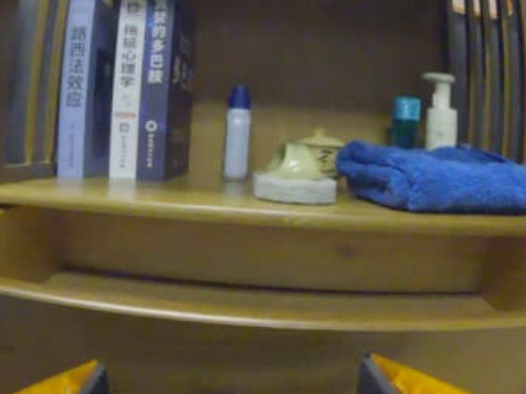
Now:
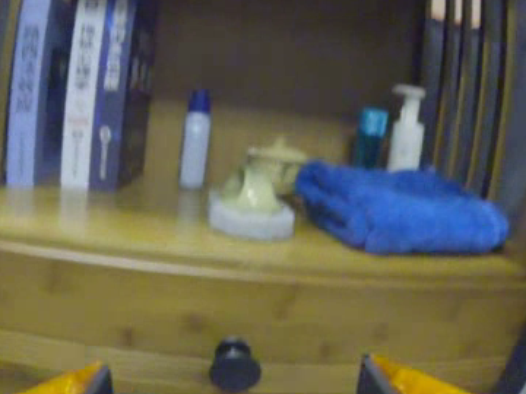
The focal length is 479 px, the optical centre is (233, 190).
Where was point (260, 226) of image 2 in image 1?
[304, 189]
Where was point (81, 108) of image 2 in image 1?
[127, 103]
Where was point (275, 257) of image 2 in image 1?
[320, 213]
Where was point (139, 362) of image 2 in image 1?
hidden
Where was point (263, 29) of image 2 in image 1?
[296, 30]
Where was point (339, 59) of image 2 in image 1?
[370, 54]
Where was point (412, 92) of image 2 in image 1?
[442, 78]
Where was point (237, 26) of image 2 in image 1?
[271, 29]
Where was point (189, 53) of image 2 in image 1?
[227, 55]
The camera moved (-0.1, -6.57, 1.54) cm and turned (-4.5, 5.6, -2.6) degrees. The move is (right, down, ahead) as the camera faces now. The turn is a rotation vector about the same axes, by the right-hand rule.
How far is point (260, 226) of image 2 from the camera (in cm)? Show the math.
In image 1: (304, 189)
Lens distortion: too large to triangulate
Depth ≈ 41.6 cm
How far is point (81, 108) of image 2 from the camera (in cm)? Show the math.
In image 1: (127, 103)
Lens distortion: too large to triangulate
Depth ≈ 51.9 cm
